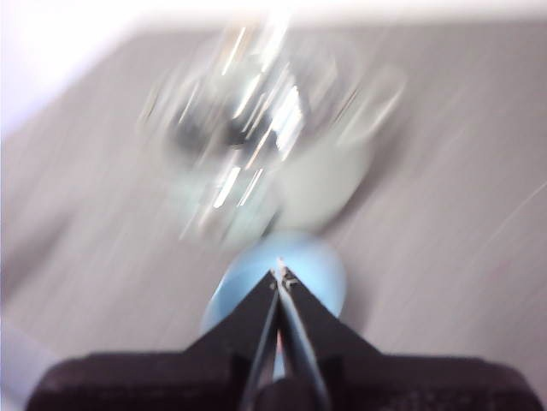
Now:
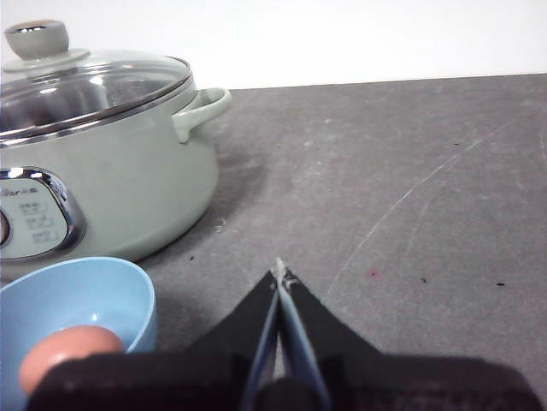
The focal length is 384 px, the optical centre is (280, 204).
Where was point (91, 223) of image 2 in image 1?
[285, 210]
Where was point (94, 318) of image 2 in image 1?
hidden
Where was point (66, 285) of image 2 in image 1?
[272, 253]
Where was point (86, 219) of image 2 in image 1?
[283, 207]
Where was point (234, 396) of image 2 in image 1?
on the gripper
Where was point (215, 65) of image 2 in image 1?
out of view
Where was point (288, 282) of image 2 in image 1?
on the gripper
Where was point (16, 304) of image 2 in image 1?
[245, 265]
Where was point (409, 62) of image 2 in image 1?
out of view
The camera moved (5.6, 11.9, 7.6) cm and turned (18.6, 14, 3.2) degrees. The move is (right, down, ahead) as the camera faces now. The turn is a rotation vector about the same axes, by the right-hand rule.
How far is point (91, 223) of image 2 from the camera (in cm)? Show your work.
Match in image 1: (285, 210)
Lens distortion: small
Without the rotation = (285, 210) rotated by (-18.6, -14, -3.2) degrees = (190, 345)
Disparity in y = 345 - 223 = 122 px
Pixels from centre = 345 - 204 = 141 px
Depth = (focal length * move down - pixels from centre * move ahead) / disparity = (384 * 11.9 - 141 * 7.6) / 122 = (4569.6 - 1071.6) / 122 = 3498 / 122 = 28.7 cm
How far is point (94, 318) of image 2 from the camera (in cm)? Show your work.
Match in image 1: hidden, so can't triangulate
Depth by eye ≈ 27.5 cm
